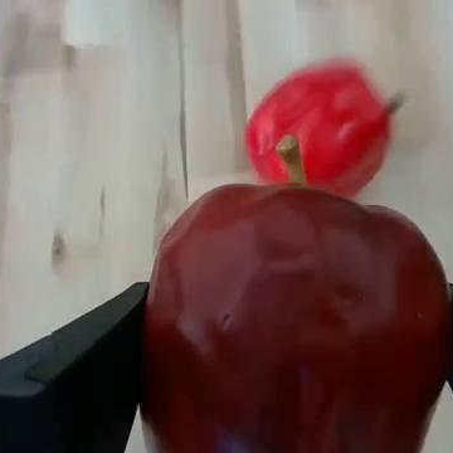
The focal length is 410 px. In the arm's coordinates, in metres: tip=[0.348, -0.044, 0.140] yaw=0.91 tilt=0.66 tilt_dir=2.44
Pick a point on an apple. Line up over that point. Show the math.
Apple: pixel (295, 316)
Where the gripper would land: (295, 301)
Gap right in the picture: about -0.004 m
Gap up in the picture: about -0.007 m
Picture right, in the arm's axes = (cos(yaw), sin(yaw)) = (cos(0.91), sin(0.91)) = (0.614, 0.790)
Picture up, in the arm's axes = (-sin(yaw), cos(yaw)) = (-0.790, 0.614)
Move = gap right * picture right + gap up * picture up = -0.004 * (0.614, 0.790) + (-0.007) * (-0.790, 0.614) = (0.003, -0.007) m
New position = tip + move = (0.348, -0.044) + (0.003, -0.007) = (0.351, -0.051) m
Length of the move = sqrt(0.003^2 + (-0.007)^2) = 0.008 m
Already lined up (within 0.02 m)? 0.008 < 0.02, so yes
